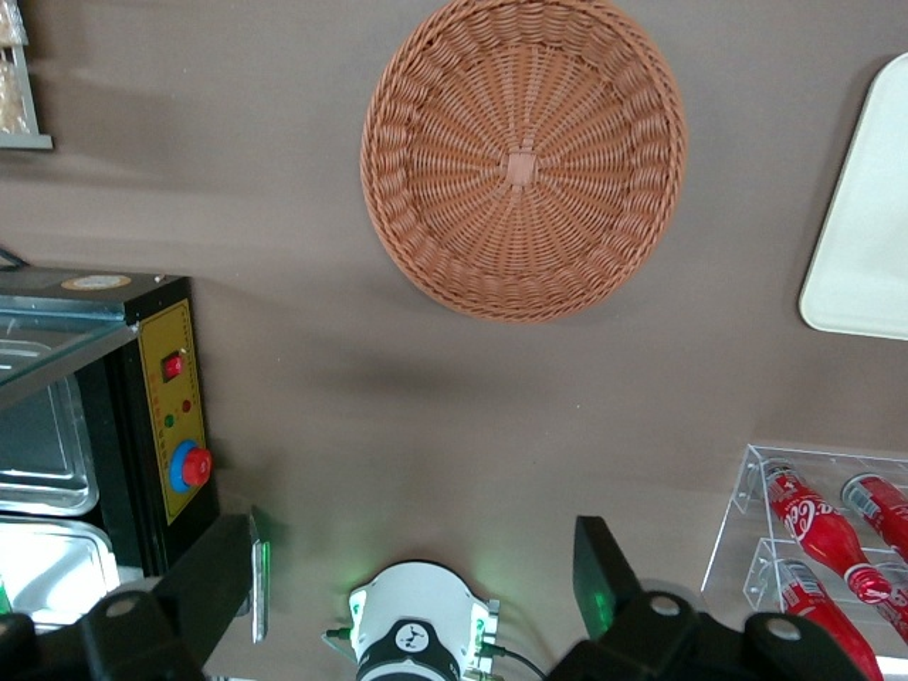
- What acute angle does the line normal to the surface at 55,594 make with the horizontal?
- 89 deg
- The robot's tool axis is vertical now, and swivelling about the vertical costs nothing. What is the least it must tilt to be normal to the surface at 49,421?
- 5 deg
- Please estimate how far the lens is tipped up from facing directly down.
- 19 deg
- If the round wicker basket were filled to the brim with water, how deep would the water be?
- 4 cm
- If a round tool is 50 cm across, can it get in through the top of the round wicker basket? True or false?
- false
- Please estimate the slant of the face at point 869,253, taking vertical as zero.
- 90 deg
